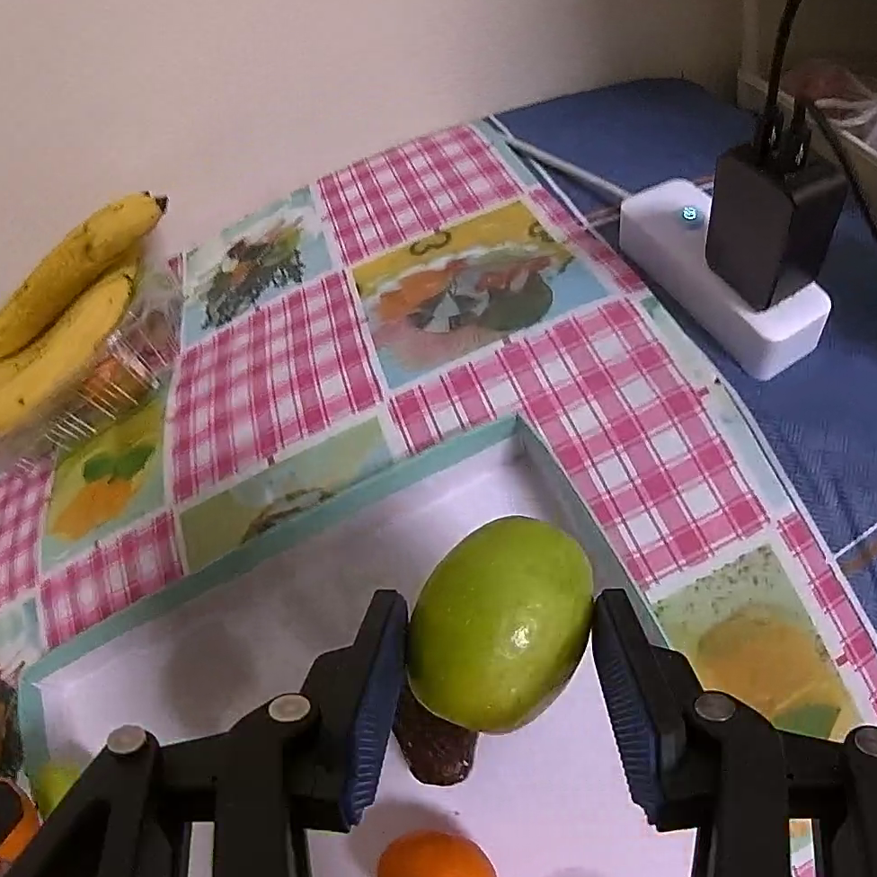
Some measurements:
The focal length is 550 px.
So to get the white tray located at (239, 633) to the green fruit located at (499, 625), are we moving it closer to the camera or farther from the camera?
Closer.
Which side of the image should the white tray located at (239, 633) move toward to become horizontally centred?
Right.
Quick one: the green fruit located at (499, 625) wider than 3 inches? (yes/no)
No.
Seen from the wrist camera, is moving the white tray located at (239, 633) toward the green fruit located at (499, 625) a move to the right or to the left?
Right.
